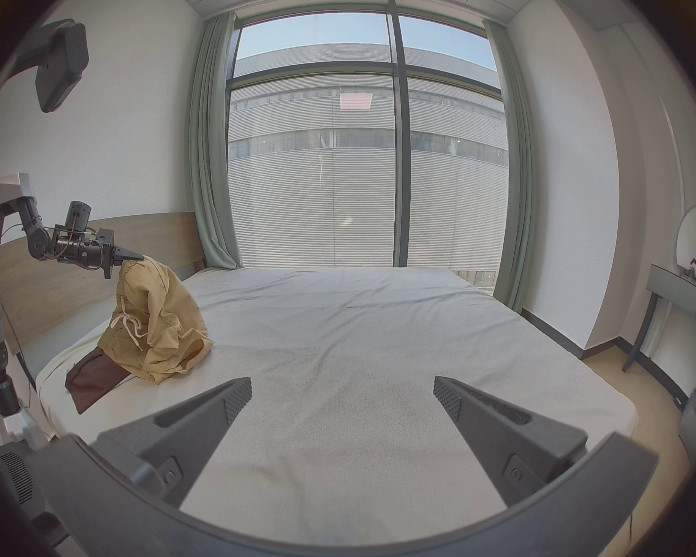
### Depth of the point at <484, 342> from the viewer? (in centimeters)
approximately 54.4 cm

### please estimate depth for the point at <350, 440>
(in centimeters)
approximately 28.6 cm

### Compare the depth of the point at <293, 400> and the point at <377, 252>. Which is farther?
the point at <377, 252>

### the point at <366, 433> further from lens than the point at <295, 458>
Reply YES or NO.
YES

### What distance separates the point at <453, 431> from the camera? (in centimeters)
approximately 28.2 cm

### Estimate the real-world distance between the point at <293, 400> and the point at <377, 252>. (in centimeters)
approximately 135.3 cm

